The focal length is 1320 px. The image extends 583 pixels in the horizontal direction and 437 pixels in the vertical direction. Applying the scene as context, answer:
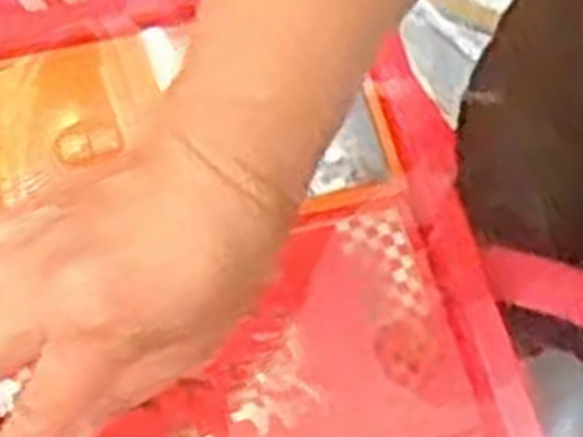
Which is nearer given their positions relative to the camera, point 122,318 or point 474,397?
point 122,318

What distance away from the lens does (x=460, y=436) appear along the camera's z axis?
1.550 ft

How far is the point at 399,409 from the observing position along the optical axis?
1.560 feet

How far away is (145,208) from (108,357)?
0.155ft

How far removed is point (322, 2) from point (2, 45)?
0.662 feet

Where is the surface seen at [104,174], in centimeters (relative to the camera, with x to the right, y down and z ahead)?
(-6.1, -1.4, 42.8)

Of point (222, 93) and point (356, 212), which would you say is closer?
point (222, 93)

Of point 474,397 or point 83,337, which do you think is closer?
point 83,337

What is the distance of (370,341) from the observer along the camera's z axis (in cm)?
48.6

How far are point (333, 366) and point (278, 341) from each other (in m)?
0.022

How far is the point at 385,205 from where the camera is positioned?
0.510m

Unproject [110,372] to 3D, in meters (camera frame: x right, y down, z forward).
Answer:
(-0.055, 0.047, 0.400)

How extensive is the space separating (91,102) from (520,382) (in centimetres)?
20.5

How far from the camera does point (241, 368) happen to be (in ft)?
1.559

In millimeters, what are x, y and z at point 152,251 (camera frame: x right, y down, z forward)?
(-42, 10, 399)

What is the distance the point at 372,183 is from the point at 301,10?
0.153 m

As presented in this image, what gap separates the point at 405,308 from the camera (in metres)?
0.489

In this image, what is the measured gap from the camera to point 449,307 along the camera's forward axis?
489mm

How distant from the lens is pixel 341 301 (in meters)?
0.491

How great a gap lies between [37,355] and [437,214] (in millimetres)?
170

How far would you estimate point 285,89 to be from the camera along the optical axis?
388 millimetres
